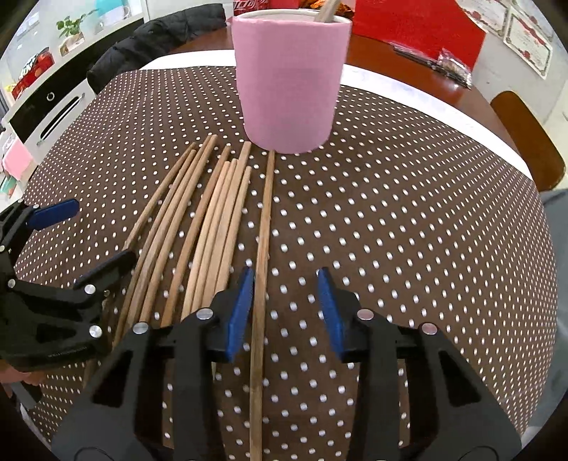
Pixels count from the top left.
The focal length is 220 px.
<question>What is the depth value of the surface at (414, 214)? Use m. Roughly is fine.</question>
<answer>Somewhere near 0.15 metres.</answer>
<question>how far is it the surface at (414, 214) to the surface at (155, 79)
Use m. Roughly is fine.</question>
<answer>I'd say 0.41 metres.</answer>
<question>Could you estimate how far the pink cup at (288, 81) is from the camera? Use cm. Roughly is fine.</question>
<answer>12 centimetres or so.</answer>
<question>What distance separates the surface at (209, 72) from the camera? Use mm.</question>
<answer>260 millimetres from the camera.</answer>
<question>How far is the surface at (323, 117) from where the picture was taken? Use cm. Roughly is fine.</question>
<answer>It's 16 centimetres away.</answer>
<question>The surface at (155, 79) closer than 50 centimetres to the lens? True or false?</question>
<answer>true</answer>
